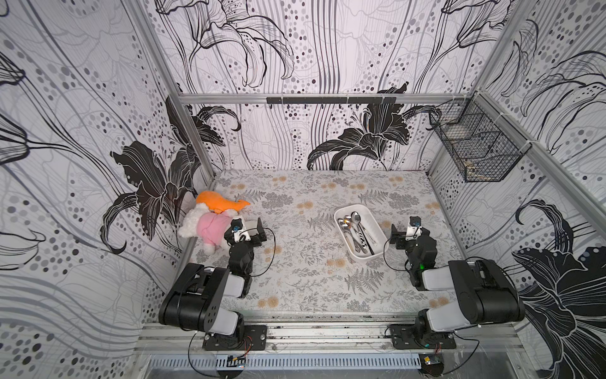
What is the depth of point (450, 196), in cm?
111.8
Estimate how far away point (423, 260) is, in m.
0.708
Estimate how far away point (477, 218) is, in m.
0.942
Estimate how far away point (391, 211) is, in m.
1.084
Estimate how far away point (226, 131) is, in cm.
107.9
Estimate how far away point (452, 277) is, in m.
0.517
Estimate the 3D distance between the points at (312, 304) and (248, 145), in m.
0.779
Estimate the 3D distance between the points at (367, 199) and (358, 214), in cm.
12.4
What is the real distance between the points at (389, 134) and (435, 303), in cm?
73.1
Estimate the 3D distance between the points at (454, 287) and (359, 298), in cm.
39.4
